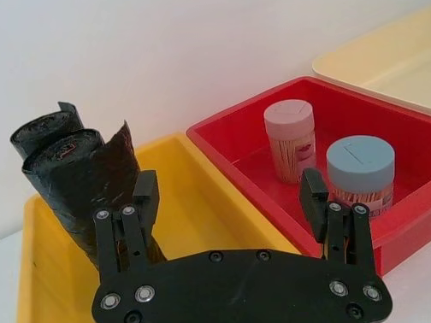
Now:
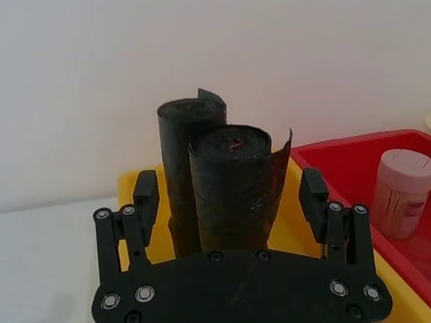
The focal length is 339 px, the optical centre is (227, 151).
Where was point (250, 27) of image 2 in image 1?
[119, 24]
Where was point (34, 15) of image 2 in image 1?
out of view
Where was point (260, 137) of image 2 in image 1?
[90, 136]
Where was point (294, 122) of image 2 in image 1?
[197, 101]
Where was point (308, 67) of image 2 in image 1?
[191, 46]
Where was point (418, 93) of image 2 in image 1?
[309, 40]
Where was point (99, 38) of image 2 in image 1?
out of view
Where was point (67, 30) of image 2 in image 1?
out of view
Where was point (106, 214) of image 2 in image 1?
on the gripper
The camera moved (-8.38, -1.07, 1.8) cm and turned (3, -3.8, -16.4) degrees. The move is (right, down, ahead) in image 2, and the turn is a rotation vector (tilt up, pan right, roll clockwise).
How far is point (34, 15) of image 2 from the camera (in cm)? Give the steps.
Match in image 1: out of view, so can't triangulate
Depth by eye ~ 32.9 cm
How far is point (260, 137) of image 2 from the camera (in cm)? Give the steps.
Match in image 1: (90, 136)
Lens distortion: small
With the camera's turn undone = (90, 136) rotated by (-3, 3.8, 16.4) degrees = (123, 120)
Disparity in x = 123 - 260 = -137 px
Pixels from centre = 123 - 227 = -104 px
Depth = (focal length * move right - pixels from centre * move ahead) / disparity = (339 * (-8.38) - (-104) * 1.8) / (-137) = (-2840.82 - (-187.2)) / (-137) = -2653.62 / (-137) = 19.4 cm
